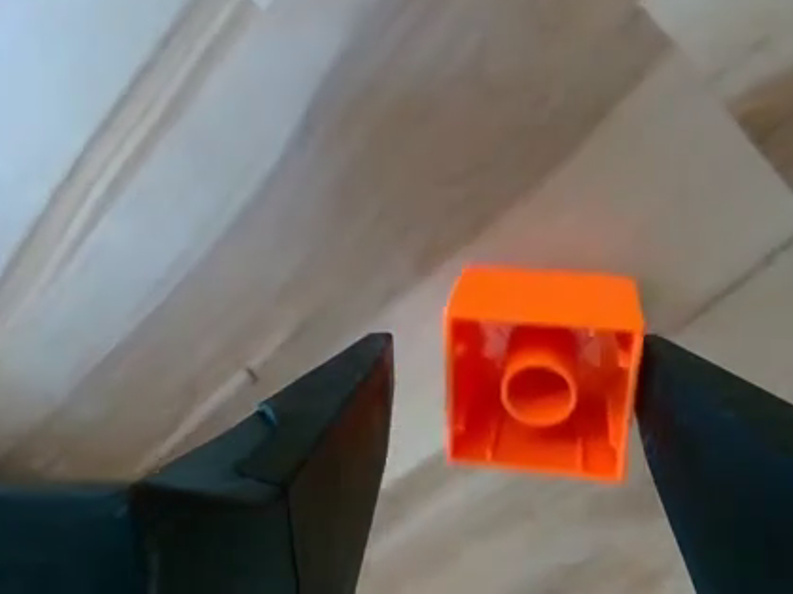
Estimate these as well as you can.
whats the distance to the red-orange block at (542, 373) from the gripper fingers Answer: 0.4 centimetres
